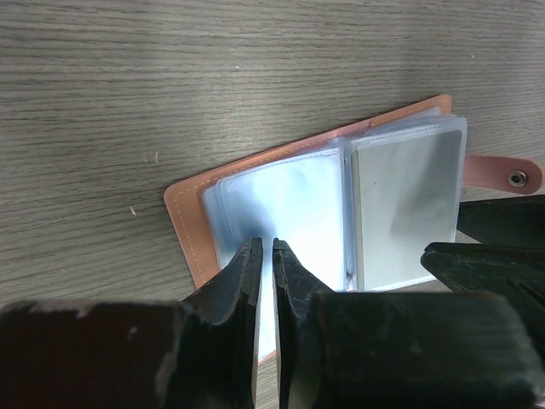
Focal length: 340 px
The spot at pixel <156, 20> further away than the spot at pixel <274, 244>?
No.
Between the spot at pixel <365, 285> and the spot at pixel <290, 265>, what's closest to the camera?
The spot at pixel <290, 265>.
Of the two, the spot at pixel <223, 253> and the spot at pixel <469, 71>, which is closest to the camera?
The spot at pixel <223, 253>.
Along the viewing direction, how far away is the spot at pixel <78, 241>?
121 mm.
